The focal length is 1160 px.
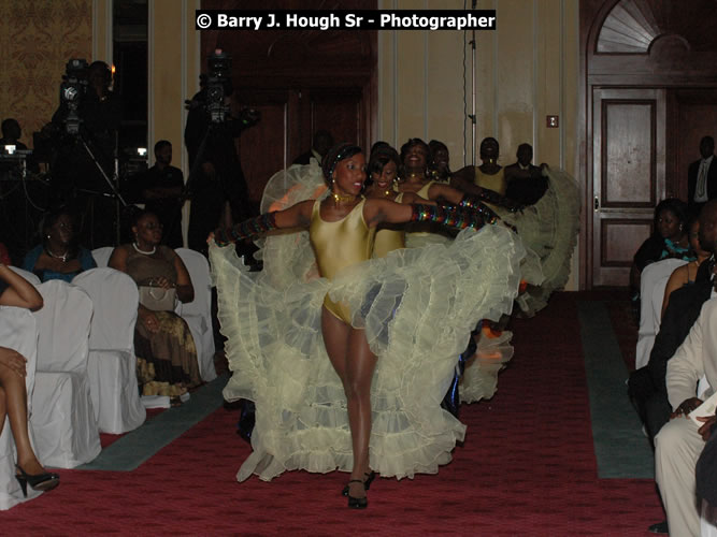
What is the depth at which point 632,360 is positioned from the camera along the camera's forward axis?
30.1 feet

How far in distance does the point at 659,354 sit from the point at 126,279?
3.57 m

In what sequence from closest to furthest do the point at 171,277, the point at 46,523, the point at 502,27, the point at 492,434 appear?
the point at 46,523
the point at 492,434
the point at 171,277
the point at 502,27

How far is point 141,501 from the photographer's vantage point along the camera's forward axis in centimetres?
540

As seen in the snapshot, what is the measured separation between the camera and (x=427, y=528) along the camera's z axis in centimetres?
493

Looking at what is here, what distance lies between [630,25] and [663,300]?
348 inches

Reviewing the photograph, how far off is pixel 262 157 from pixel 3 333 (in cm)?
901

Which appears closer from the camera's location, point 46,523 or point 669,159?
point 46,523

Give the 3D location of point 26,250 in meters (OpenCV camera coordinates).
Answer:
(-3.19, -0.17, 11.14)

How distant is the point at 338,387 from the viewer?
5904 millimetres

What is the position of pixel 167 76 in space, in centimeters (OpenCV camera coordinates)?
(-239, -239, 1444)

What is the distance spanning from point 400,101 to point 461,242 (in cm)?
884

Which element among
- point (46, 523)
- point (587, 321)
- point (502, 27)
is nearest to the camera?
point (46, 523)

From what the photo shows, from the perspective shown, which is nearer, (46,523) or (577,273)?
(46,523)

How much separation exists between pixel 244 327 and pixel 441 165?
4.42 meters

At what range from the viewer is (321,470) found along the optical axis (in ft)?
18.8

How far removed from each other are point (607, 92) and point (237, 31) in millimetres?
4653

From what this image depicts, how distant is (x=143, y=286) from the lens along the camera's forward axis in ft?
26.3

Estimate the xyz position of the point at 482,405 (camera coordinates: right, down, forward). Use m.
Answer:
(0.83, 0.92, 7.73)

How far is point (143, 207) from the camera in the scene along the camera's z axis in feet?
42.2

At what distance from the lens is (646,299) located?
7.11 meters

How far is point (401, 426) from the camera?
18.8 ft
